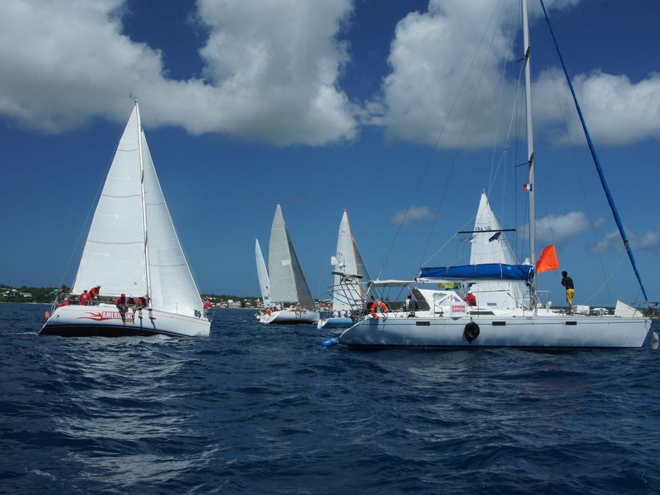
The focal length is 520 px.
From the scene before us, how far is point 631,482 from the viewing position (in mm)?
6224

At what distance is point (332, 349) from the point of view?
22000 mm

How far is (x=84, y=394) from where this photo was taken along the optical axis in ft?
35.4

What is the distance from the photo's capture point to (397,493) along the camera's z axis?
581 centimetres

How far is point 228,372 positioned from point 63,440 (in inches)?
290

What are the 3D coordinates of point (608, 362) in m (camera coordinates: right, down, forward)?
(9.09, 3.76, 16.89)

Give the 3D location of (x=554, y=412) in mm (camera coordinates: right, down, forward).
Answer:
(4341, 3188, 10028)

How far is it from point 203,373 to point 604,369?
462 inches

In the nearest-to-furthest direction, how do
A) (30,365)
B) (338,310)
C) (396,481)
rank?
(396,481) → (30,365) → (338,310)

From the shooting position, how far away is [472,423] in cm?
917

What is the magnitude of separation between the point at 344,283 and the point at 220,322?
1409 inches

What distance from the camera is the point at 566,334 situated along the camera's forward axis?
19134mm

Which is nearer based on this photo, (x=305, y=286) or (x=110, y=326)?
(x=110, y=326)

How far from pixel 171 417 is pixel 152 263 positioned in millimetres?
16995

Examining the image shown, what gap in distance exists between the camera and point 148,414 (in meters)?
9.24

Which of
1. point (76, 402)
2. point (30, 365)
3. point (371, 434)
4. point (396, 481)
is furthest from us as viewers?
point (30, 365)

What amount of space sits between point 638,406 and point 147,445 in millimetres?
9654

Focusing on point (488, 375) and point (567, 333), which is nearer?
point (488, 375)

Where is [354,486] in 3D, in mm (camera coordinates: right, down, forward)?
(278, 2752, 6011)

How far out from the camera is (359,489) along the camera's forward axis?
5.92 m

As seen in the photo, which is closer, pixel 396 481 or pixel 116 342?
pixel 396 481

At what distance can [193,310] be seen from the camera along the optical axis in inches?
1000

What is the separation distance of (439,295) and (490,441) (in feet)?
42.4
